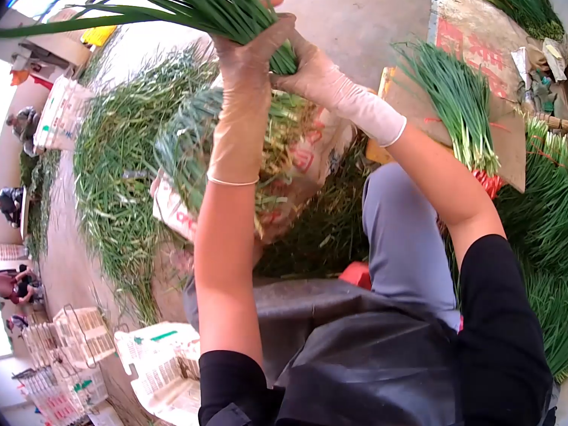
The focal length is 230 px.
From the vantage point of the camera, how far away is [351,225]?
71.9cm

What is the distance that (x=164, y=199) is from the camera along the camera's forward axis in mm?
631

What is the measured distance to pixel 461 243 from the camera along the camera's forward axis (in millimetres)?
237

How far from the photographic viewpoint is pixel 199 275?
27.8cm

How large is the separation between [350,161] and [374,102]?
625 mm

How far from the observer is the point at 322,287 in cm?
51.9

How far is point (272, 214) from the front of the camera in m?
0.617

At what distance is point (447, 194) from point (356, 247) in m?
0.502

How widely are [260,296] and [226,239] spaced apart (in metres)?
0.277

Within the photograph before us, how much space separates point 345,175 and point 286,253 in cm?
36.5

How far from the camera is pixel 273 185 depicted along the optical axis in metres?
0.551

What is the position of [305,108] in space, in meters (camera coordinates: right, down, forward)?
(0.049, -0.252, 0.518)

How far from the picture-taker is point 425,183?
257mm

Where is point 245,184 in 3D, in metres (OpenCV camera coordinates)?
(-0.046, -0.034, 0.271)

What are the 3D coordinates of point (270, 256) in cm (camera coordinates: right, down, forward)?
(-4.4, 14.1, 73.6)

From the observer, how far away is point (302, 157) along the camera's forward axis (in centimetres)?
55.4

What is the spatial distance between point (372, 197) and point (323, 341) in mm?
265
